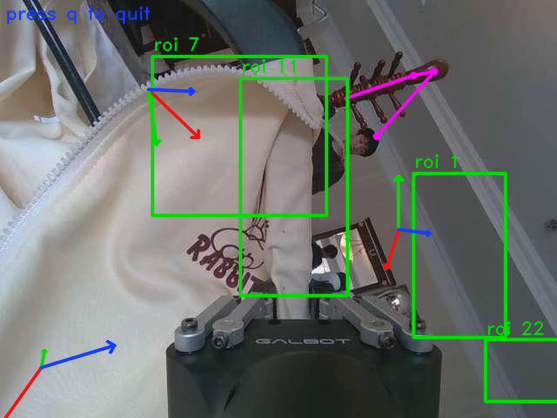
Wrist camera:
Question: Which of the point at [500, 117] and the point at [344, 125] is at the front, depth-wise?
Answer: the point at [500, 117]

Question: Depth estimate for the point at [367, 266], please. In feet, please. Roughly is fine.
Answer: about 12 feet

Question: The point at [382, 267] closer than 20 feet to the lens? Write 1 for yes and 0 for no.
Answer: 1

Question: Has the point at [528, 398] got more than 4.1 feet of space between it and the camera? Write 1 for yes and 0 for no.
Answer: 1

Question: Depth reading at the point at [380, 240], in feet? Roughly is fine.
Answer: about 12 feet

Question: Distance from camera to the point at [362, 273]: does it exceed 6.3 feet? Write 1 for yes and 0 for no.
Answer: 1

